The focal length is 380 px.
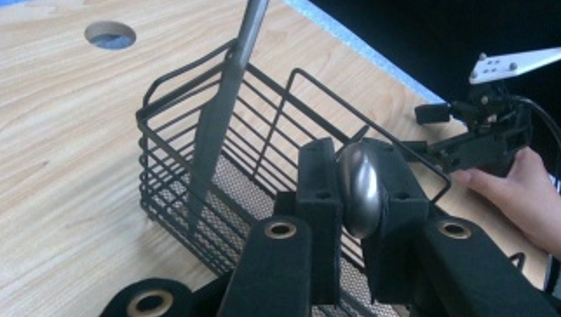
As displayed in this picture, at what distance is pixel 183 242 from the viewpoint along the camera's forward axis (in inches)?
11.71

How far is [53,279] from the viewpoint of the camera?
0.862ft

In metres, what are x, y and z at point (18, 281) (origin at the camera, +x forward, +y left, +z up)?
(0.257, 0.169, -0.080)

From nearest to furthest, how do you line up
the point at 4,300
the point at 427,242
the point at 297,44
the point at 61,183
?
1. the point at 427,242
2. the point at 4,300
3. the point at 61,183
4. the point at 297,44

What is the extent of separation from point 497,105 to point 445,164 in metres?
0.07

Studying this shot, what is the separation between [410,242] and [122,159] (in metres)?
0.30

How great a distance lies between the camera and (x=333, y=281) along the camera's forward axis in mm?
83

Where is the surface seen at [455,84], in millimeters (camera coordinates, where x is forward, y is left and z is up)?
(1275, -613, 259)

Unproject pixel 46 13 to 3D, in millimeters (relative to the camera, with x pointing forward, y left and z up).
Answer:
(419, 247, 155)

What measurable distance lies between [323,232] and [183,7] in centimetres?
47.6

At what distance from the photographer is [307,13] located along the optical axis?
5.006 ft

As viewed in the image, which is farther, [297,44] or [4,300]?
[297,44]

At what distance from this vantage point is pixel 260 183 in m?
0.33

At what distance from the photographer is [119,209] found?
0.30m

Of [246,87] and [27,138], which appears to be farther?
[246,87]

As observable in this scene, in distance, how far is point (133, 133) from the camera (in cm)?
35.1

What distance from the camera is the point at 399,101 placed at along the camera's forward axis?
48.7 cm

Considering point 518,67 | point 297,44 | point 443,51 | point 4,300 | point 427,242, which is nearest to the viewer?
point 427,242

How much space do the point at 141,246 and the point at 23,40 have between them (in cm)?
25.1

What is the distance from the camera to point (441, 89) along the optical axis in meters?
1.32

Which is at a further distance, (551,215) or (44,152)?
(551,215)

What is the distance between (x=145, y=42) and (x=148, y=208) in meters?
0.22
